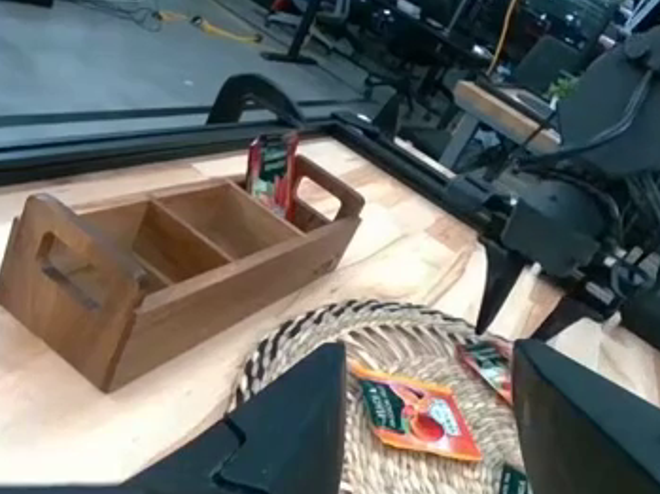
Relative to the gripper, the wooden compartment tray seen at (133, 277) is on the left.
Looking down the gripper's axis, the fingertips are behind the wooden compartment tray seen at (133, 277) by 5.6 inches.
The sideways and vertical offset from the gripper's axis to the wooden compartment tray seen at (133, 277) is 4.5 inches to the left and 1.4 inches down.
